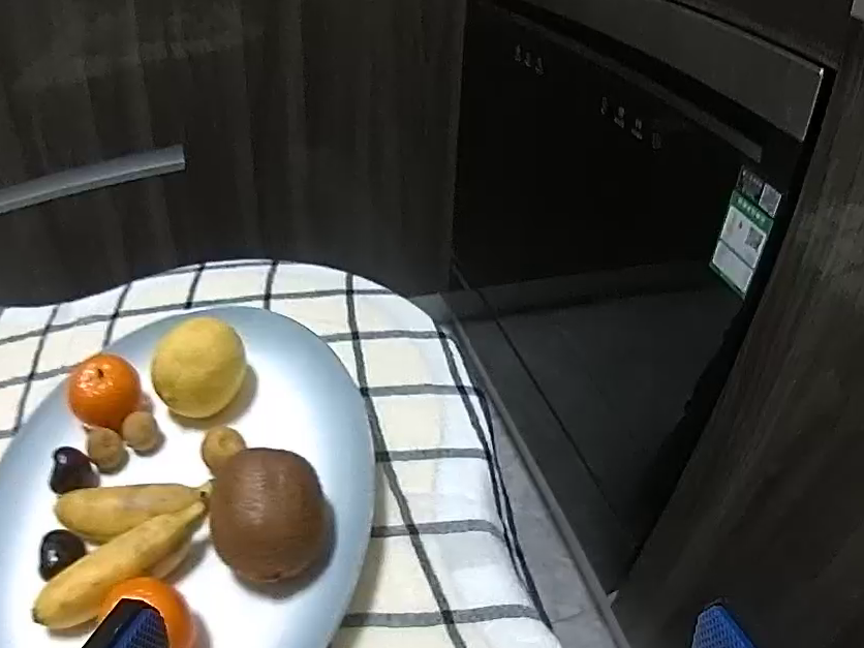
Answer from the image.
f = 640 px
Which of the lemon or the kiwi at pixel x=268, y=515 survives longer if the picture is cropped upward from its bottom? Answer in JSON.
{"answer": "the lemon"}
If the camera swivels sideways, in which direction, left or right, is the kiwi lost before it is ever centred? Answer in JSON.
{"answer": "right"}
